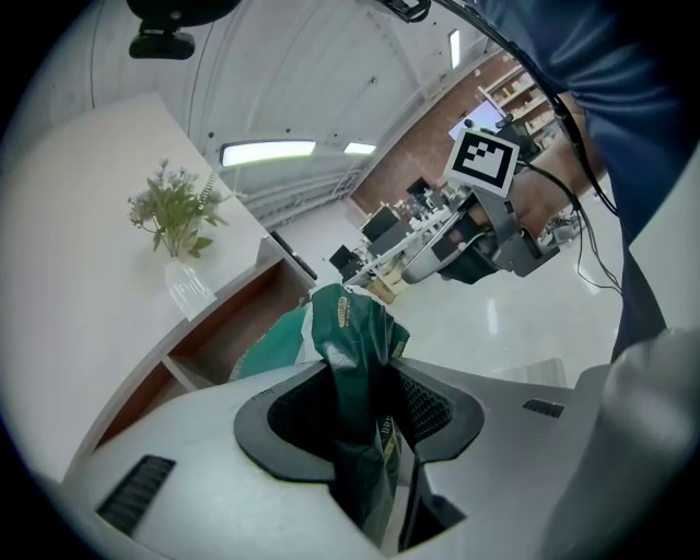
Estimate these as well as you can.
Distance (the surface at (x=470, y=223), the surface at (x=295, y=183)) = 3.3 m
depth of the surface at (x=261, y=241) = 0.3 m
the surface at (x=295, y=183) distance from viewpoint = 2.7 m
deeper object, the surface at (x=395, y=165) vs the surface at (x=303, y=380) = The surface at (x=395, y=165)
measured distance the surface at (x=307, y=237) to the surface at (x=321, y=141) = 2.2 m
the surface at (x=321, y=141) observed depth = 2.3 m
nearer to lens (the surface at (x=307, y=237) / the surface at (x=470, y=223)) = The surface at (x=470, y=223)
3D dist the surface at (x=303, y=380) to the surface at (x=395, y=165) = 5.0 m
